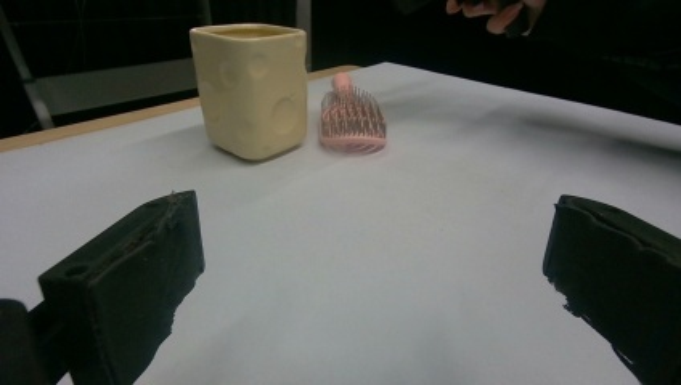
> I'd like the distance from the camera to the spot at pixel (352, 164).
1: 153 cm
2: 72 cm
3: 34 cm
3
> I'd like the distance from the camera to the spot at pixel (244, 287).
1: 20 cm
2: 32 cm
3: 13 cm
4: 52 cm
1
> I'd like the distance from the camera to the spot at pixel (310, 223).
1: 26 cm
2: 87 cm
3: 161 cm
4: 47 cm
1
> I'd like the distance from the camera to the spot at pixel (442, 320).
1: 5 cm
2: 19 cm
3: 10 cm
2
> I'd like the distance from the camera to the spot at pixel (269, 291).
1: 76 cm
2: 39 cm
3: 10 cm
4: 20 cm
4
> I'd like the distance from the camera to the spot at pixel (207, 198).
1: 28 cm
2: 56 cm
1
